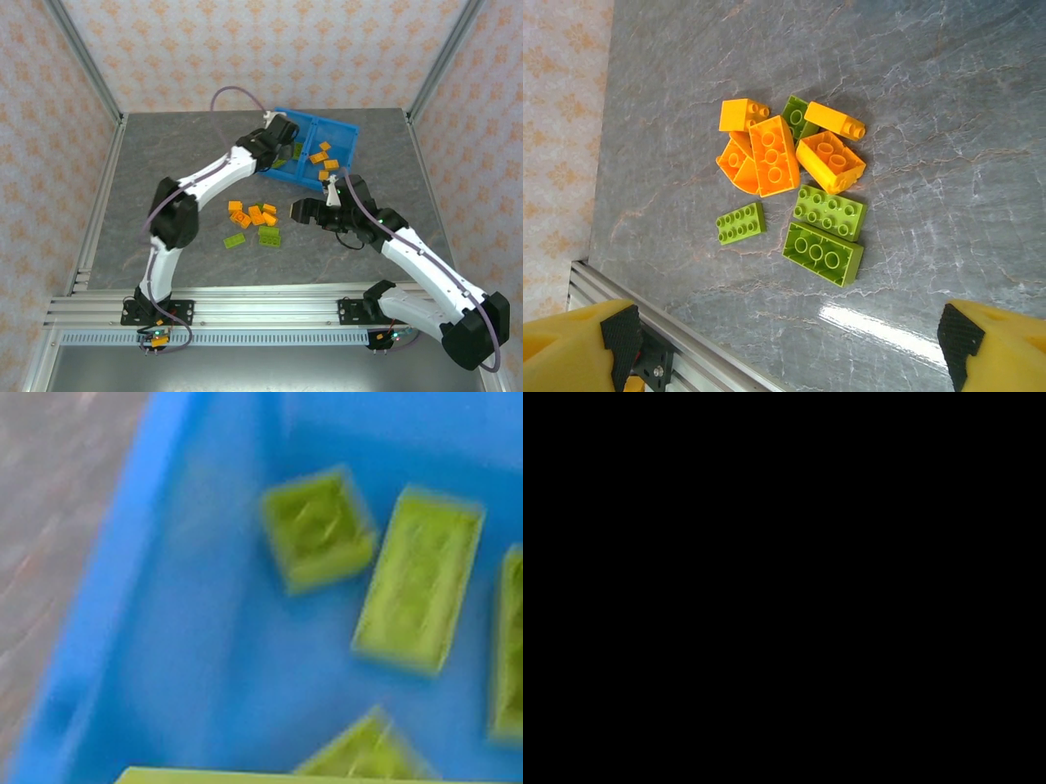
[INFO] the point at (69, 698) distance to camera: 16 cm
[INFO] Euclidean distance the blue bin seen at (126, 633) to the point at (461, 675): 14 cm
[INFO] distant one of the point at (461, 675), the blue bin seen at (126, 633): the point at (461, 675)
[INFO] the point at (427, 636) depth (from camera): 26 cm
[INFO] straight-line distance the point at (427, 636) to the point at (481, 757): 5 cm
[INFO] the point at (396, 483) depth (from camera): 30 cm
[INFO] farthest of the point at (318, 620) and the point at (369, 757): the point at (318, 620)
